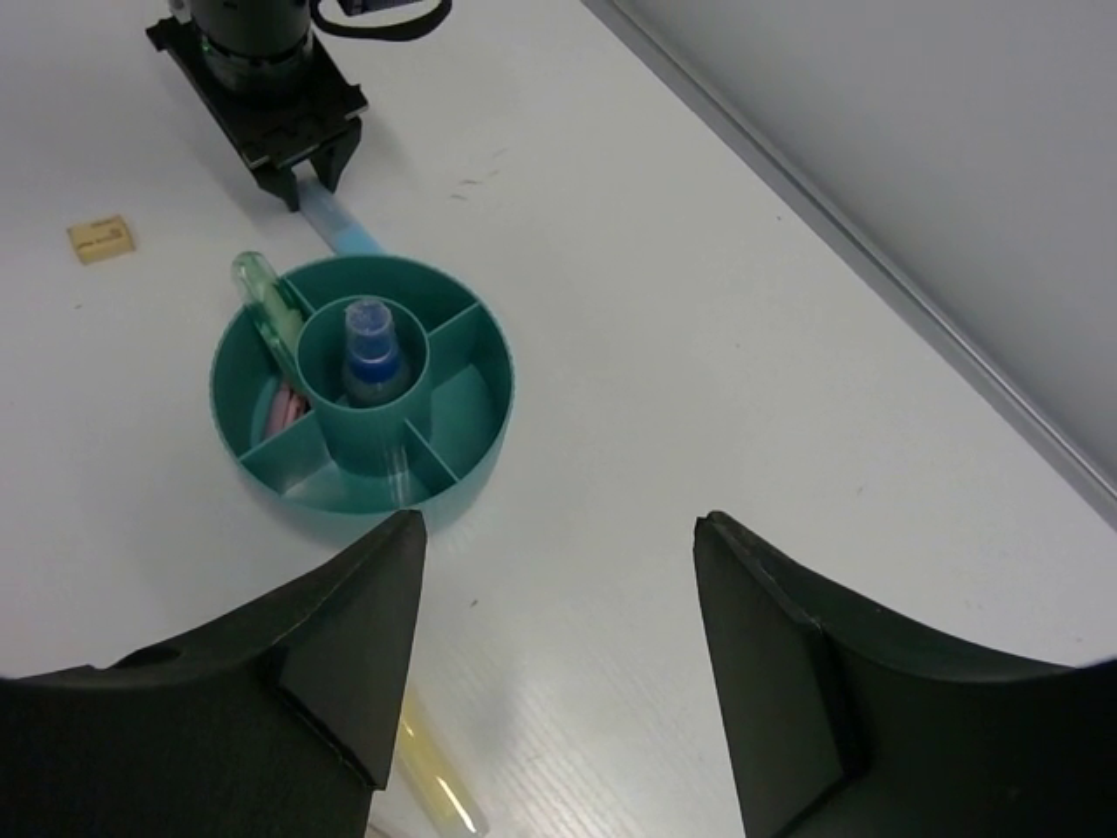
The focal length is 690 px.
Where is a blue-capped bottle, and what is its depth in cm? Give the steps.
Location: (374, 370)
Edge pixels: (343, 360), (399, 344)
Size in pixels = √((399 − 343)² + (360 − 344)²) = 58 px
Actual size ≈ 2.5 cm
Distance = focal length × actual size / size in pixels = 690 × 2.5 / 58 = 29.7 cm
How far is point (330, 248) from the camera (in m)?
0.48
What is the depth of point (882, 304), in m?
0.55
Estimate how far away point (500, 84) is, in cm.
56.7
